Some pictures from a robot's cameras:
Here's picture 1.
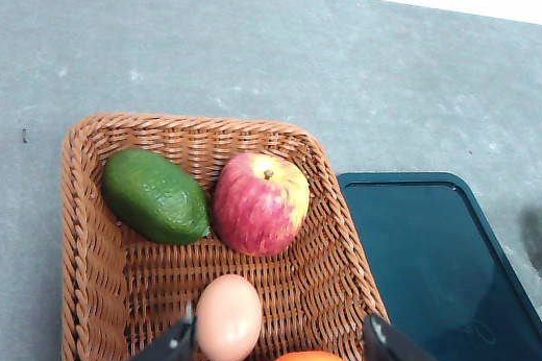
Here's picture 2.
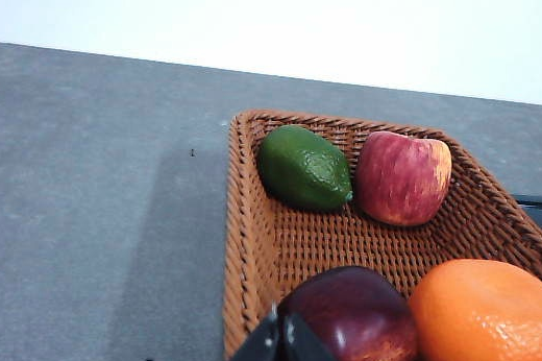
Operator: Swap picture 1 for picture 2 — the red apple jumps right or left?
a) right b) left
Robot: a)
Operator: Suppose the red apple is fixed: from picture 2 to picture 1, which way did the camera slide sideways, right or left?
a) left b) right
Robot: b)
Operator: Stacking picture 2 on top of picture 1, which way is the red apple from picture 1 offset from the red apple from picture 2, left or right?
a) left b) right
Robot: a)
